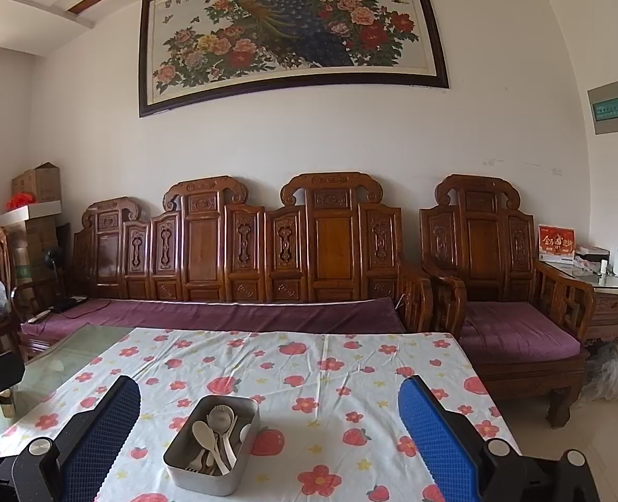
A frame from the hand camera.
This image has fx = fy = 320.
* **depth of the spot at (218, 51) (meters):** 1.6
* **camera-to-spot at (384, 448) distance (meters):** 0.5
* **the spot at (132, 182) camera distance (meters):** 1.8
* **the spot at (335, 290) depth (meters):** 1.6
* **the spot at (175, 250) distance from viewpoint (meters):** 1.7
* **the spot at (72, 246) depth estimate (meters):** 1.8
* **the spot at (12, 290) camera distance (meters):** 1.3
